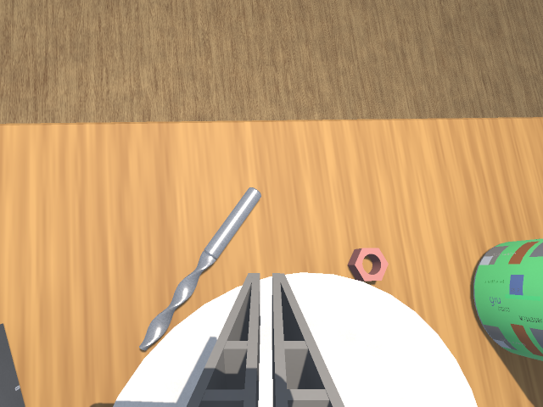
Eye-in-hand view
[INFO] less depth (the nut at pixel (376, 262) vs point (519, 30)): the nut at pixel (376, 262)
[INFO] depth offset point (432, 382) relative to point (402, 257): -3.0 centimetres
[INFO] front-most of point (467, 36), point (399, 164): point (399, 164)
